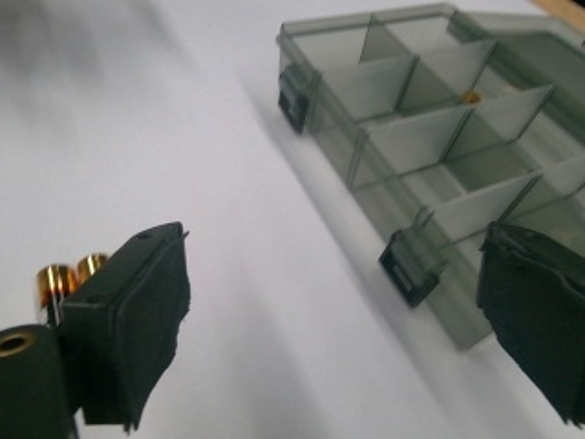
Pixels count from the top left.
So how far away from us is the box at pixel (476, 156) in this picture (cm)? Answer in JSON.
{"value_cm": 20.8}
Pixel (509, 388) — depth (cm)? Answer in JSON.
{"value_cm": 16.2}
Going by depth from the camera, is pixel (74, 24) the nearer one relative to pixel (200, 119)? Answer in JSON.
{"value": false}
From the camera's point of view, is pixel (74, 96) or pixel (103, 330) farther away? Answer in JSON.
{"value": "pixel (74, 96)"}
